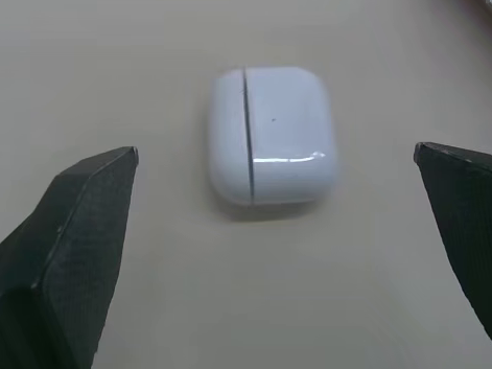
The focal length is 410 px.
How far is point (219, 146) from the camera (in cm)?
14.6
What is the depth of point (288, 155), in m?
0.141
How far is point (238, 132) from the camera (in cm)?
14.7
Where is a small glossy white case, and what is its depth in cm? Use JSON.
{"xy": [271, 139], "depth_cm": 14.4}
